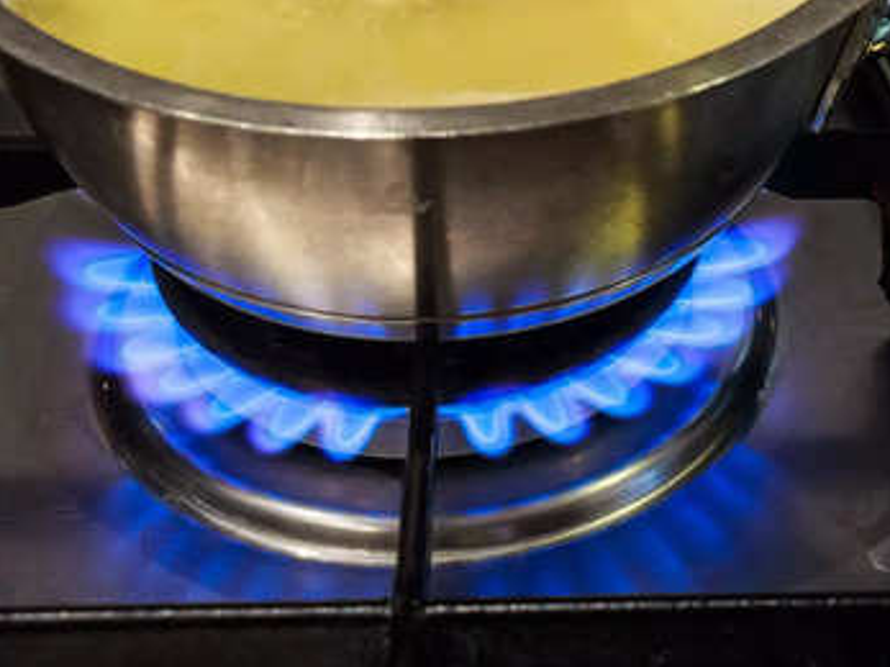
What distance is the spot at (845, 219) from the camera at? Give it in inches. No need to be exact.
26
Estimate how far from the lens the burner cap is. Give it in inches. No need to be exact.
24
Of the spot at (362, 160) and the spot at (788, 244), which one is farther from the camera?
spot at (788, 244)
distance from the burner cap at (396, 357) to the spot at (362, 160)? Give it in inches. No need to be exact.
4
